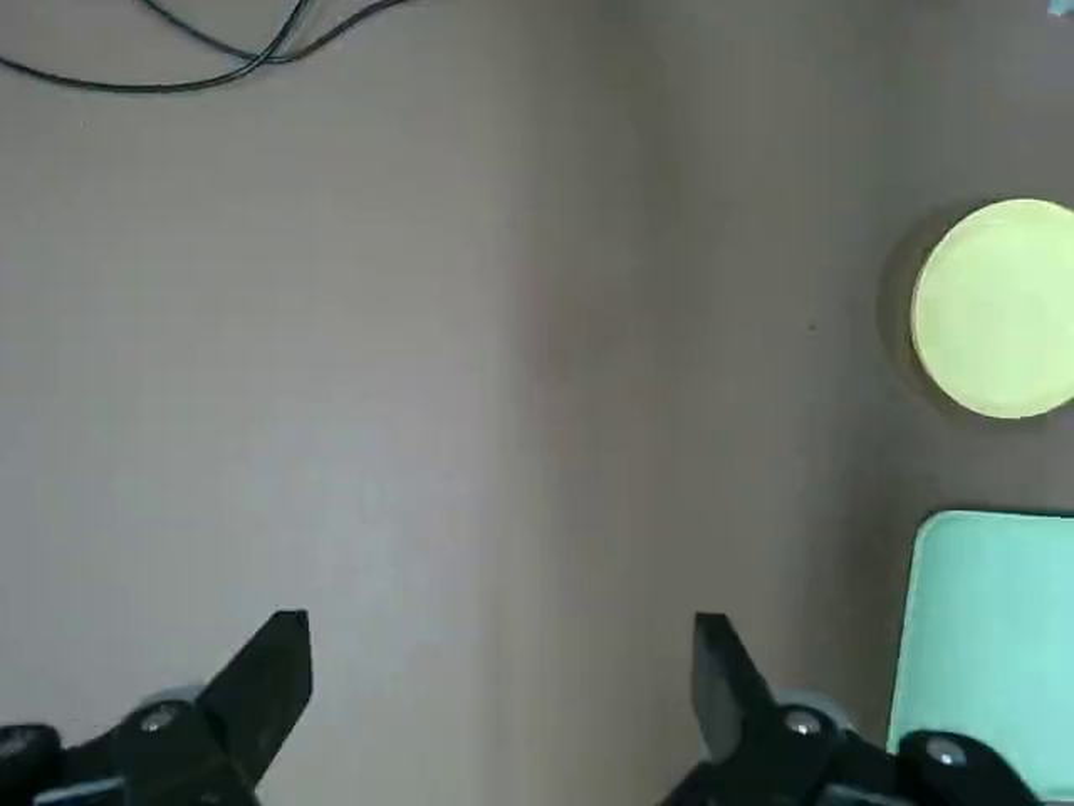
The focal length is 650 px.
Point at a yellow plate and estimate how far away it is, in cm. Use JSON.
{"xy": [1002, 308], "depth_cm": 56.7}
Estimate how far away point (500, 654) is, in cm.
56.5
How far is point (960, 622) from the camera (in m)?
0.589
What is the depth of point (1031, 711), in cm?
60.1
